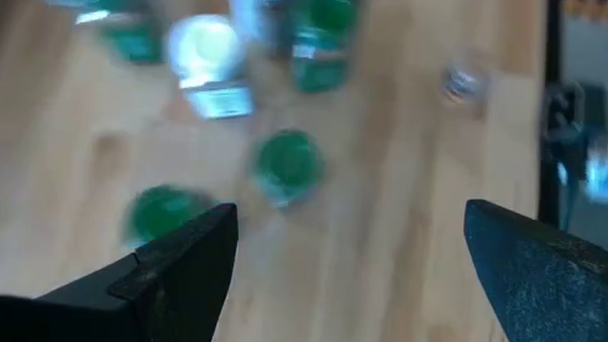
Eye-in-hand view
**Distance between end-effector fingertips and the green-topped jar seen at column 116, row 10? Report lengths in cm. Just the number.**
25.8

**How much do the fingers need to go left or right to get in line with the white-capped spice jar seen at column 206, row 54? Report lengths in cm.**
8.0 to the left

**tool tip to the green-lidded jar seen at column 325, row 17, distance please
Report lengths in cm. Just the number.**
20.1

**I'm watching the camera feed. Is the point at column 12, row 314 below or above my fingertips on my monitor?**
below

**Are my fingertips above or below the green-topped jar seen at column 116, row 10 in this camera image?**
below

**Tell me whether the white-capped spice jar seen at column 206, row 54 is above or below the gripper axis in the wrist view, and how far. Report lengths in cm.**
2.3 up

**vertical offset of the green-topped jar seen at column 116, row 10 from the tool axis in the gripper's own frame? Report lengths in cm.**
5.2 up

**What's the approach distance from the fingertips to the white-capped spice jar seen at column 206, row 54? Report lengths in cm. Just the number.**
17.7

